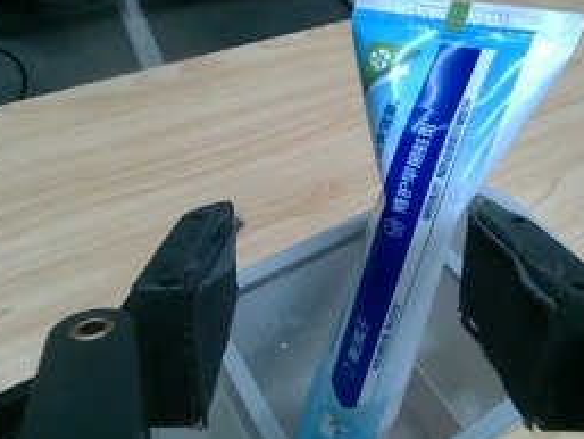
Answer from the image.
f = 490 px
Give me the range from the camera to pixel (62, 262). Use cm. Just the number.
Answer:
28.4
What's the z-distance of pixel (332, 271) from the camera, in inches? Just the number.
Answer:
6.8
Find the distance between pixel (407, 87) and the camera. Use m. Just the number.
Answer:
0.124
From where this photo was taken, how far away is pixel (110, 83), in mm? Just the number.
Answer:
382
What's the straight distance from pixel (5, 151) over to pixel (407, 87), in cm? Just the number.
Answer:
30.7
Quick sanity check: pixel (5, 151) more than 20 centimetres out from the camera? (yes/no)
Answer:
Yes
